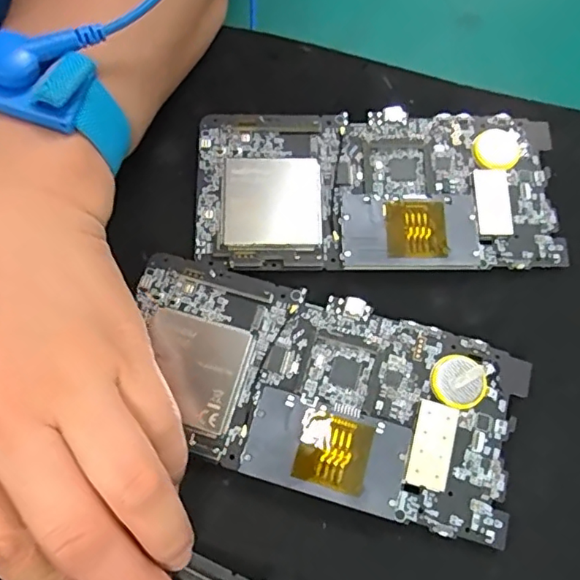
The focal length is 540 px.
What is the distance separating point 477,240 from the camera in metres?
0.227

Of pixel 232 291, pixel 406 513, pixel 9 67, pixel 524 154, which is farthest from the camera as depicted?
pixel 524 154

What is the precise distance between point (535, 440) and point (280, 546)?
0.339ft

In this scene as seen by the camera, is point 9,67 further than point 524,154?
No

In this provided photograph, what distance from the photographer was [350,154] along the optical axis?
0.788ft

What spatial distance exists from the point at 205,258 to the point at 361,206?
0.230 feet

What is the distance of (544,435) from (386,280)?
0.085 m

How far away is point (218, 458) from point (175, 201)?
0.109 metres

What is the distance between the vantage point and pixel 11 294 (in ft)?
0.503

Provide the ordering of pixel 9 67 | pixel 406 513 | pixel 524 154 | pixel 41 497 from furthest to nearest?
pixel 524 154 > pixel 406 513 > pixel 9 67 > pixel 41 497

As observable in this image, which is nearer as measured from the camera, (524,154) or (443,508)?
(443,508)

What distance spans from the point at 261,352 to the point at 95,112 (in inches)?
4.16

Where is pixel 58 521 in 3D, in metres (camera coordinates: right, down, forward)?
(-0.062, 0.062, 0.145)

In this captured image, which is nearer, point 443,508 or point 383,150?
point 443,508

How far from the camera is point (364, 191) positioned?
0.769 ft

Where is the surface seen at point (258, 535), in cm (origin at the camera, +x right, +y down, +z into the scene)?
(-1.1, 8.9, 19.5)

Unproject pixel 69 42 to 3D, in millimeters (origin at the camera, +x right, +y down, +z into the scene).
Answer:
(-71, -80, 173)

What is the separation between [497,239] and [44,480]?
190 mm

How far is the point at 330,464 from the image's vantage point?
0.195m

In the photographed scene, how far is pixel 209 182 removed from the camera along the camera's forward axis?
0.234 metres

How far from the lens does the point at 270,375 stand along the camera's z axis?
20.8 centimetres

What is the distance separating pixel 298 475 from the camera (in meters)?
0.193

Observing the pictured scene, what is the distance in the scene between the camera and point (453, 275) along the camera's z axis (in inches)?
8.93
